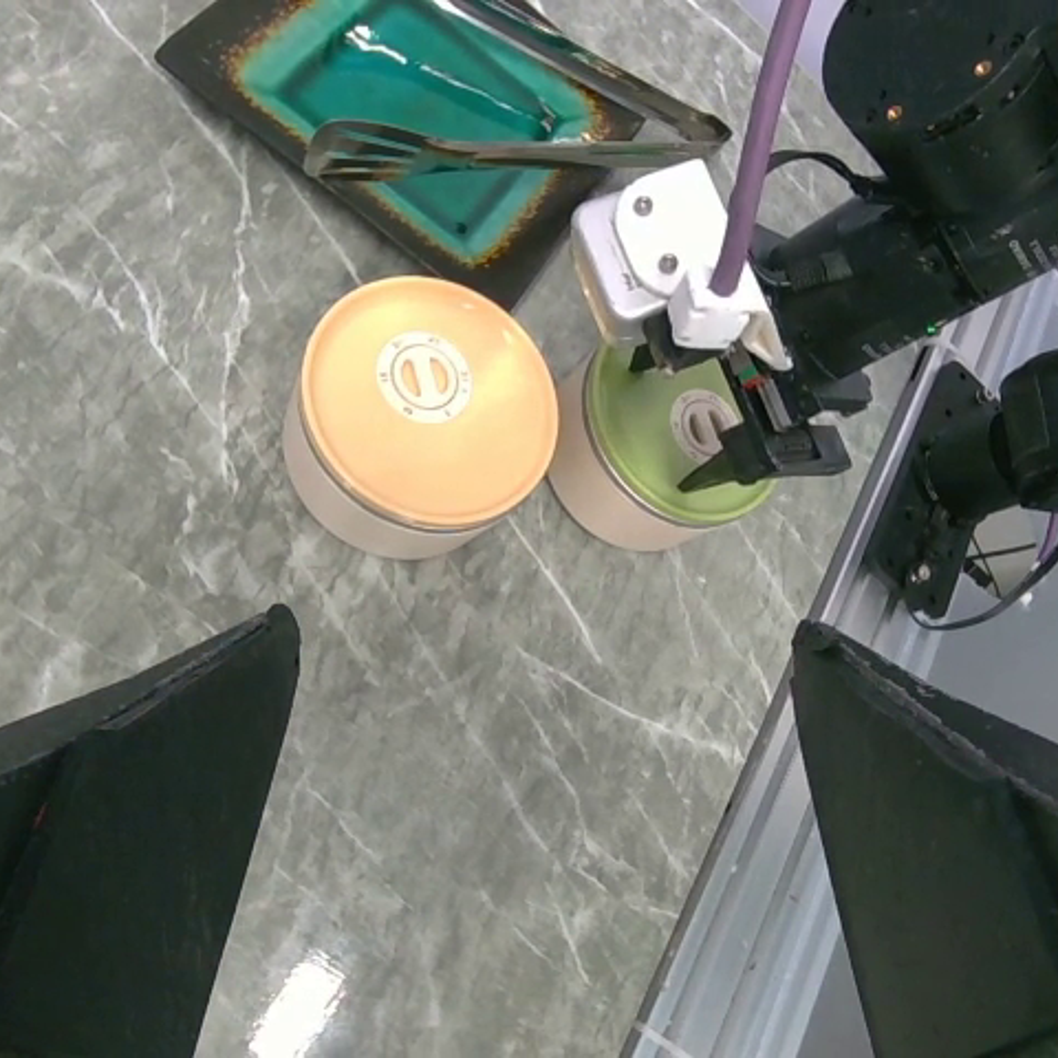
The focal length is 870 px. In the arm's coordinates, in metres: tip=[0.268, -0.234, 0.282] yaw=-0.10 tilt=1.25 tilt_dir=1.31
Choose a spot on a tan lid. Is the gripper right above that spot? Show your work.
Tan lid: pixel (430, 413)
Where the gripper would land: (304, 752)
Offset right in the image ≈ 0.027 m
Offset up in the image ≈ 0.140 m
Image right, in the arm's axes = (cos(yaw), sin(yaw)) = (cos(-0.10), sin(-0.10)) = (0.995, -0.100)
Image up, in the arm's axes = (-sin(yaw), cos(yaw)) = (0.100, 0.995)
Move = offset right · image right + offset up · image up = 0.027 · (0.995, -0.100) + 0.140 · (0.100, 0.995) = (0.041, 0.137) m
Goal = tip + move = (0.268, -0.234) + (0.041, 0.137) = (0.309, -0.097) m
Length of the move = √(0.041² + 0.137²) = 0.143 m
Lined up (within 0.02 m)? 0.143 ≥ 0.02, so no
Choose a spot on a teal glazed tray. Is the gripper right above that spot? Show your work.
Teal glazed tray: pixel (287, 67)
Where the gripper would land: (304, 752)
Offset right in the image ≈ -0.052 m
Offset up in the image ≈ 0.345 m
Image right, in the arm's axes = (cos(yaw), sin(yaw)) = (cos(-0.10), sin(-0.10)) = (0.995, -0.100)
Image up, in the arm's axes = (-sin(yaw), cos(yaw)) = (0.100, 0.995)
Move = offset right · image right + offset up · image up = -0.052 · (0.995, -0.100) + 0.345 · (0.100, 0.995) = (-0.017, 0.348) m
Goal = tip + move = (0.268, -0.234) + (-0.017, 0.348) = (0.251, 0.114) m
Length of the move = √((-0.017)² + 0.348²) = 0.348 m
Lined up (within 0.02 m)? 0.348 ≥ 0.02, so no
